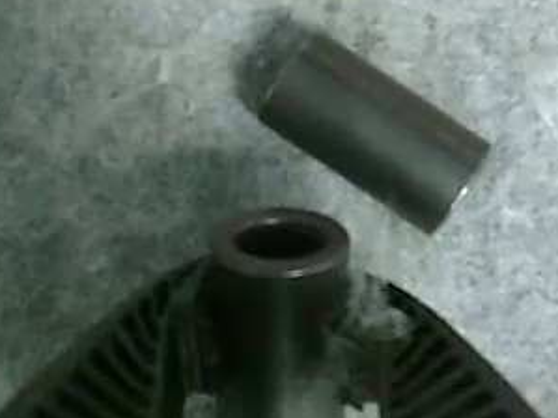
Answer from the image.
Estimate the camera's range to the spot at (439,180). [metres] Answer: 0.123
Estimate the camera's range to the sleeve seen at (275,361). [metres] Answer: 0.107
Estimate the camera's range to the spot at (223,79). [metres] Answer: 0.139
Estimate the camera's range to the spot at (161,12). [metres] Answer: 0.141
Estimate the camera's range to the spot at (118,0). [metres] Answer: 0.141
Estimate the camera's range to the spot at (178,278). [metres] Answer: 0.120
